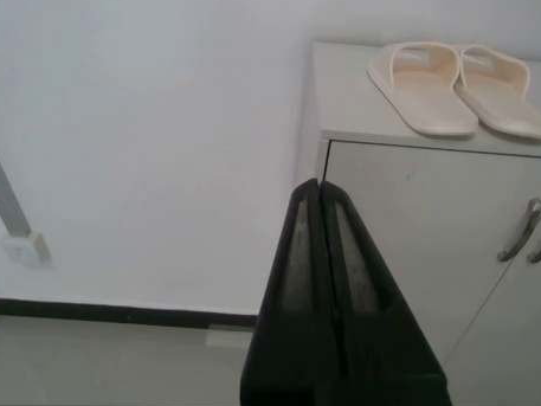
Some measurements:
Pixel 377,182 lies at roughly 362 millimeters from the camera.
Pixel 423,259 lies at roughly 429 millimeters from the camera.
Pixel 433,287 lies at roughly 459 millimeters from the camera.
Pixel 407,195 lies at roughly 372 millimeters from the camera.
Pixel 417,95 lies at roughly 376 millimeters from the camera.
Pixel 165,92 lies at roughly 601 millimeters from the camera.
